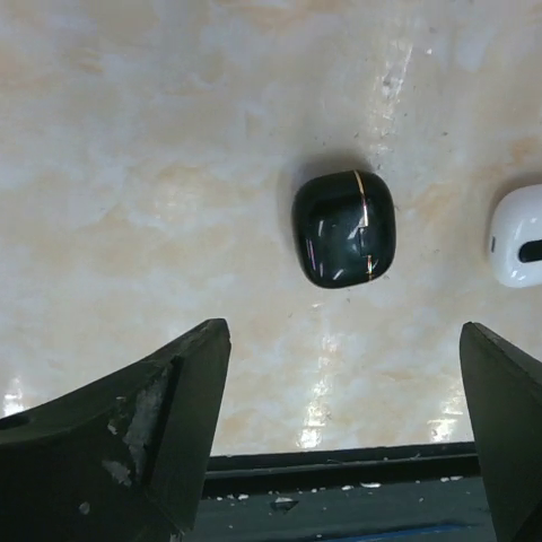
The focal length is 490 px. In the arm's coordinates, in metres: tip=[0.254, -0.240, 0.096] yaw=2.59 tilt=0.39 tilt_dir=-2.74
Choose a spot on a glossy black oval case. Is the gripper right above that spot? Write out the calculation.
Glossy black oval case: pixel (343, 209)
Where the gripper would land: (302, 236)
Offset right in the picture ≈ 0.017 m
Offset up in the picture ≈ 0.011 m
Picture right, in the arm's axes = (cos(yaw), sin(yaw)) = (cos(2.59), sin(2.59)) = (-0.852, 0.524)
Picture up, in the arm's axes = (-sin(yaw), cos(yaw)) = (-0.524, -0.852)
Move = offset right × picture right + offset up × picture up = 0.017 × (-0.852, 0.524) + 0.011 × (-0.524, -0.852) = (-0.020, 0.000) m
Target = tip + move = (0.254, -0.240) + (-0.020, 0.000) = (0.234, -0.240) m
Distance to move = √((-0.020)² + 0.000²) = 0.02000 m
Lined up (within 0.02 m)? 0.02000 ≥ 0.02, so no
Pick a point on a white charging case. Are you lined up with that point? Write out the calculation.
White charging case: pixel (540, 213)
Where the gripper would land: (302, 236)
Offset right in the picture ≈ 0.110 m
Offset up in the picture ≈ 0.000 m
Picture right, in the arm's axes = (cos(yaw), sin(yaw)) = (cos(2.59), sin(2.59)) = (-0.852, 0.524)
Picture up, in the arm's axes = (-sin(yaw), cos(yaw)) = (-0.524, -0.852)
Move = offset right × picture right + offset up × picture up = 0.110 × (-0.852, 0.524) + 0.000 × (-0.524, -0.852) = (-0.094, 0.058) m
Target = tip + move = (0.254, -0.240) + (-0.094, 0.058) = (0.160, -0.182) m
Distance to move = √((-0.094)² + 0.058²) = 0.110 m
Lined up (within 0.02 m)? 0.110 ≥ 0.02, so no
